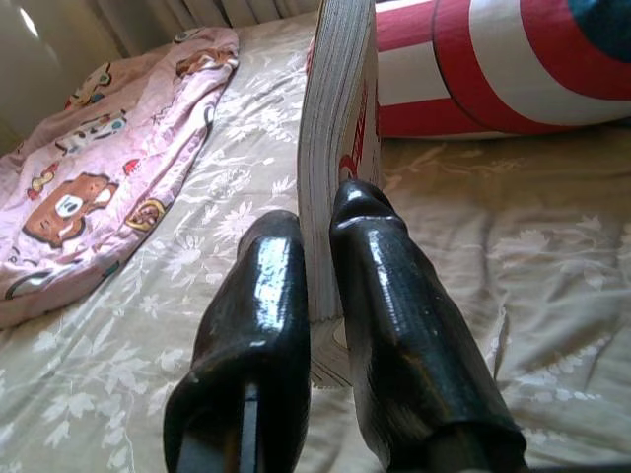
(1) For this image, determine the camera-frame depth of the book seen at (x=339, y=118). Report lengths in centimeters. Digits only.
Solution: 8.9
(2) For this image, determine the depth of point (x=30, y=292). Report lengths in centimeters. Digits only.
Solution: 63.6
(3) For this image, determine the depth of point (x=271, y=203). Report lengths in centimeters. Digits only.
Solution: 69.1
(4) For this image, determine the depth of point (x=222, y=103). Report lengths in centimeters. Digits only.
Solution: 101.6
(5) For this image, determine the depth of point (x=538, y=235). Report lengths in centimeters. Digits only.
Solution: 48.6
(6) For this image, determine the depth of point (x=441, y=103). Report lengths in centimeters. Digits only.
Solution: 56.0
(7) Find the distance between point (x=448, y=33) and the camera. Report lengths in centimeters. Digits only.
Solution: 52.3
